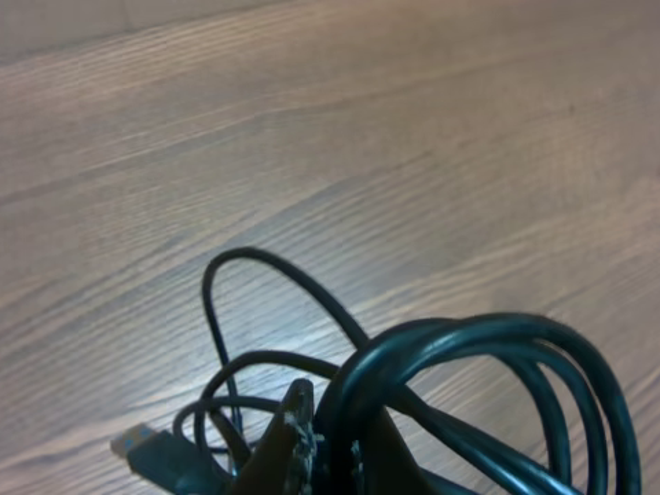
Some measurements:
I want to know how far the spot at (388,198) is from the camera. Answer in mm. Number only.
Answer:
436
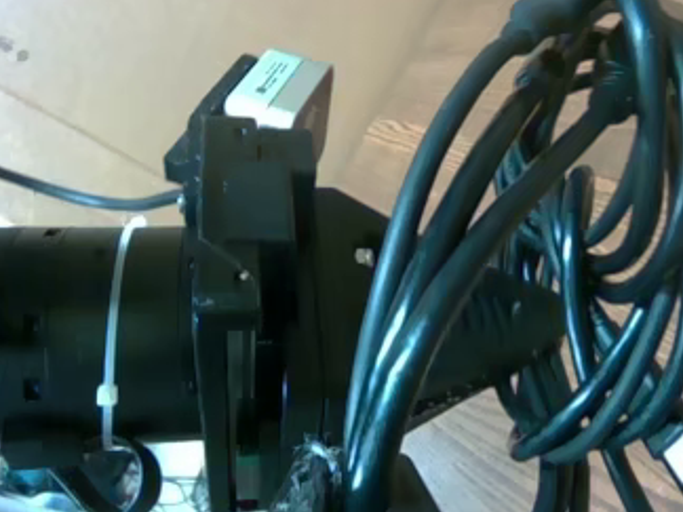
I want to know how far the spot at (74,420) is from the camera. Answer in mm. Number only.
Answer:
157
